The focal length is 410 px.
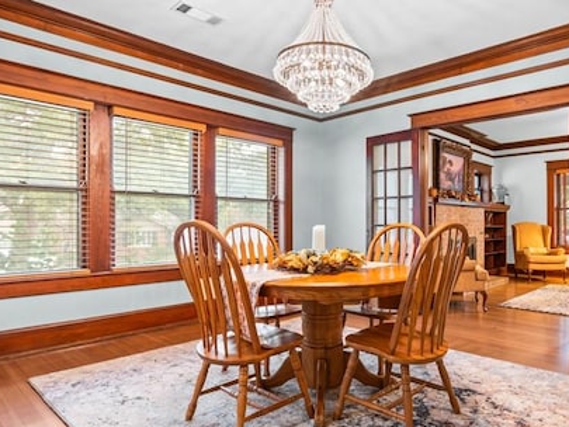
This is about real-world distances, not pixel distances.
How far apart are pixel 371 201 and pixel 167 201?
233 centimetres

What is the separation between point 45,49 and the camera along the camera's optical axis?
3582 millimetres

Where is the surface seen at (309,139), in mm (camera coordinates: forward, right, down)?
(5507, 369, -988)

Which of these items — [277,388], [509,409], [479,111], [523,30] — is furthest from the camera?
[479,111]

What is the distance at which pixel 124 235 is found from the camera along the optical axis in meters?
4.04

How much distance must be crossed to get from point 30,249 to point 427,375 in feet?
10.4

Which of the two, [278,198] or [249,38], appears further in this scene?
[278,198]

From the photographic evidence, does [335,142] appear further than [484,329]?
Yes

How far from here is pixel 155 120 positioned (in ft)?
13.7

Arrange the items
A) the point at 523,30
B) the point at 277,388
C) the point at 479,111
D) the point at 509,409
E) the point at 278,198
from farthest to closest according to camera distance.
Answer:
the point at 278,198 > the point at 479,111 > the point at 523,30 > the point at 277,388 > the point at 509,409

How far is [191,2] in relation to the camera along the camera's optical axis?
3203 mm

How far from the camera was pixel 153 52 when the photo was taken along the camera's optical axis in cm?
407

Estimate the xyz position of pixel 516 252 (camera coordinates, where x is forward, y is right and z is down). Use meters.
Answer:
(7.03, 4.32, 0.72)

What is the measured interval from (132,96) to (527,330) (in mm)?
4288

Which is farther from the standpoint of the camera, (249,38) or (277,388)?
(249,38)

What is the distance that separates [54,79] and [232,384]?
2.88 m

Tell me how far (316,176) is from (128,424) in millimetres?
3934

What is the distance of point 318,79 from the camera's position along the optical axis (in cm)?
266

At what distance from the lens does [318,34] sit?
300 centimetres

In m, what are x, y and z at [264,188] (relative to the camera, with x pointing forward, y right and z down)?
(5.11, -0.21, -0.30)

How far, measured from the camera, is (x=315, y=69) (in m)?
2.61

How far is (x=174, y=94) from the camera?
430 cm

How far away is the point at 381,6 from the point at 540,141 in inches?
230
